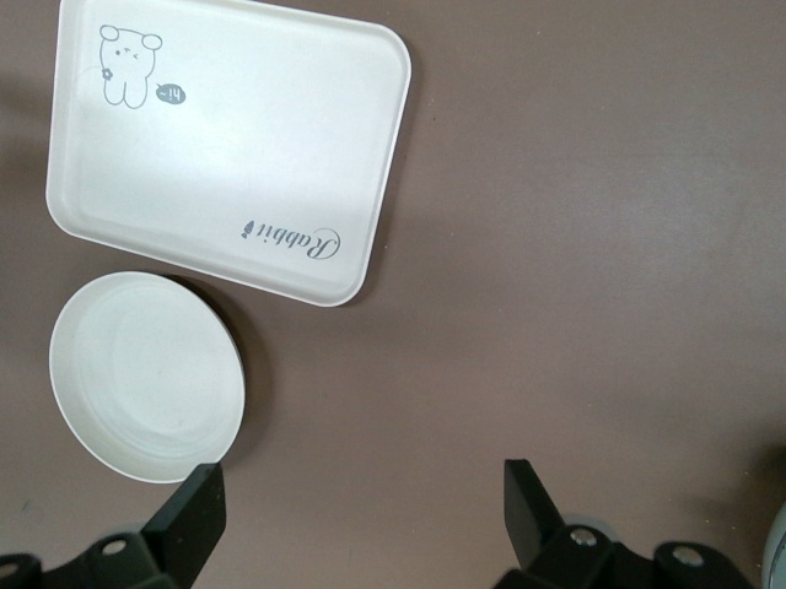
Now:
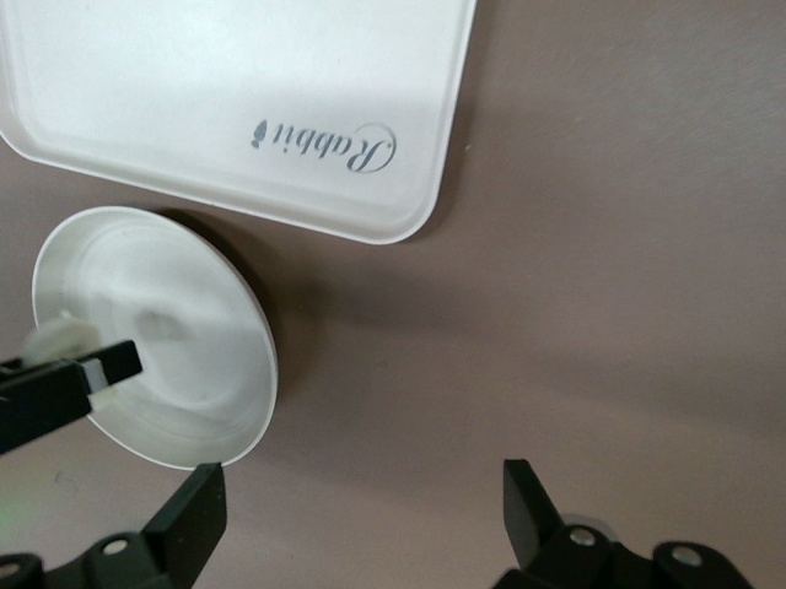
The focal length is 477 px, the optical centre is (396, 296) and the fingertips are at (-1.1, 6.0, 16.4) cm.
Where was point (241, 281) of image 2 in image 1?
[223, 329]
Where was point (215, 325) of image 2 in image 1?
[197, 364]
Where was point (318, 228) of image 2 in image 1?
[283, 294]
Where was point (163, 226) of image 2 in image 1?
[168, 287]
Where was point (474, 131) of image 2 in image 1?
[391, 236]
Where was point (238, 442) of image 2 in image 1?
[206, 457]
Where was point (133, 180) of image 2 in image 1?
[149, 254]
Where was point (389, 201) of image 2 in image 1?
[334, 278]
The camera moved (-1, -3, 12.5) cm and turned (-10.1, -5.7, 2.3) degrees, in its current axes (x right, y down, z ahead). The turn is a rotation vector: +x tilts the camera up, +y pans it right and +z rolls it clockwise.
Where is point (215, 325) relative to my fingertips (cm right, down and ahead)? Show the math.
Same point in image 1: (197, 364)
Lens distortion: small
Without the rotation = (197, 364) rotated by (10.1, 5.7, -2.3) degrees = (254, 285)
Shift in y = 285 − 325 = -40 px
Pixels from centre = 285 − 296 = -11 px
Depth = (focal length × move down − pixels from centre × move ahead) / shift = (477 × (-3) − (-11) × 12.5) / (-40) = (-1431 − (-137.5)) / (-40) = -1293.5 / (-40) = 32.3 cm
Right of the camera = (x − centre x) × depth / focal length = (215 − 396) × 32.3 / 477 = -12.3 cm
Down from the camera = (y − centre y) × depth / focal length = (325 − 296) × 32.3 / 477 = 2.0 cm
From the fingertips = (right, down, depth) − fingertips = (-12.3, 2.0, 32.3) − (-1.1, 6.0, 16.4) = (-11.2, -4.0, 15.9) cm
Between the fingers? no
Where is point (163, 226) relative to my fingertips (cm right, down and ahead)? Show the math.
Same point in image 1: (168, 287)
Lens distortion: small
Without the rotation = (168, 287) rotated by (10.1, 5.7, -2.3) degrees = (219, 212)
Shift in x = 219 − 163 = 56 px
Pixels from centre = 219 − 396 = -177 px
Depth = (focal length × move right − pixels from centre × move ahead) / shift = (477 × (-1) − (-177) × 12.5) / 56 = (-477 − (-2212.5)) / 56 = 1735.5 / 56 = 31.0 cm
Right of the camera = (x − centre x) × depth / focal length = (163 − 396) × 31.0 / 477 = -15.1 cm
Down from the camera = (y − centre y) × depth / focal length = (226 − 296) × 31.0 / 477 = -4.5 cm
From the fingertips = (right, down, depth) − fingertips = (-15.1, -4.5, 31.0) − (-1.1, 6.0, 16.4) = (-14.0, -10.5, 14.6) cm
Between the fingers? no
